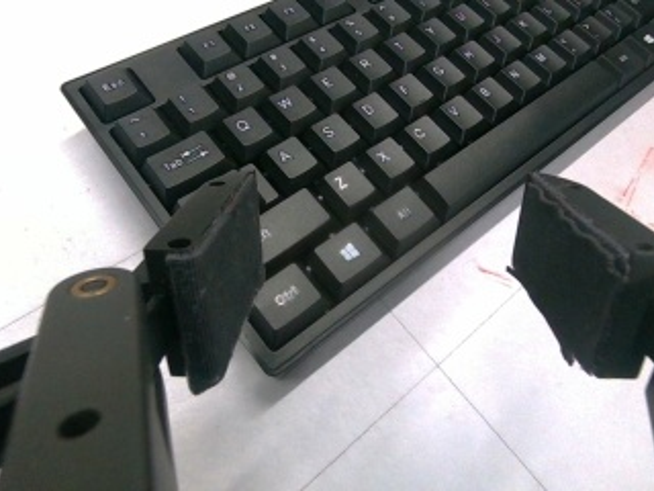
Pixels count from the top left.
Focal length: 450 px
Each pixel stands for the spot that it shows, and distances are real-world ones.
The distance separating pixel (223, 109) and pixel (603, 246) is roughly 131 mm.
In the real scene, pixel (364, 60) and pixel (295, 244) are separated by 84 mm, point to point.
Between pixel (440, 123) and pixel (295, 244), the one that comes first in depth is pixel (295, 244).
